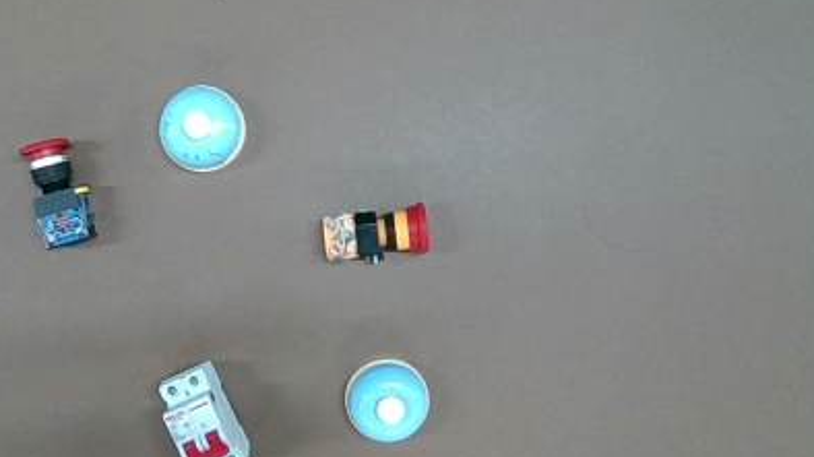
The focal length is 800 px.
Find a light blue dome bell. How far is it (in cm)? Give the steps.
Position in the image: (201, 125)
Edge pixels: (202, 85), (202, 170)
Size in pixels = 170 - 85 = 85 px
Actual size ~ 6.1 cm
Distance = focal length * actual size / size in pixels = 800 * 6.1 / 85 = 57.4 cm
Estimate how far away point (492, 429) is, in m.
0.622
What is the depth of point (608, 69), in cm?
60.0
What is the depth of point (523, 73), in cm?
60.2
